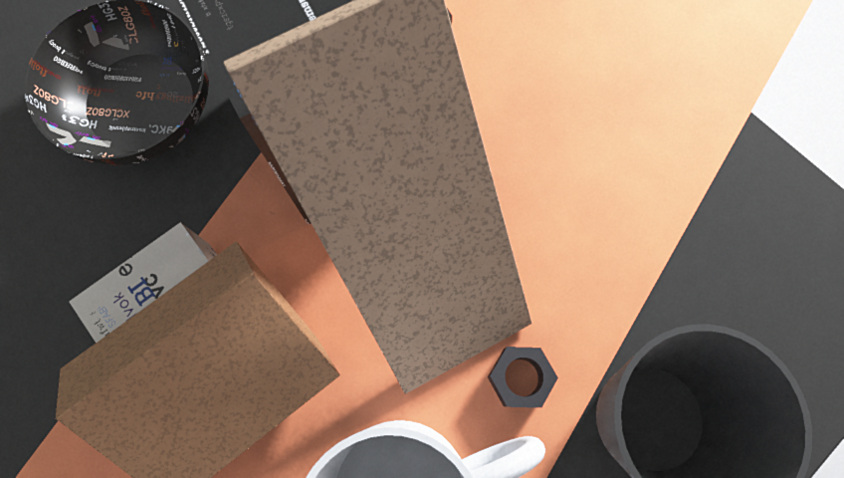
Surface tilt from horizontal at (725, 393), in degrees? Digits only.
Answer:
80
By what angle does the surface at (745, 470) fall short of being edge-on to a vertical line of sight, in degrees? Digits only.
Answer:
10
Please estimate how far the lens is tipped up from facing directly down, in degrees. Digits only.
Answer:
15
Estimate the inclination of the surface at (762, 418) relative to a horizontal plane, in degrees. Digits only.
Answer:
80
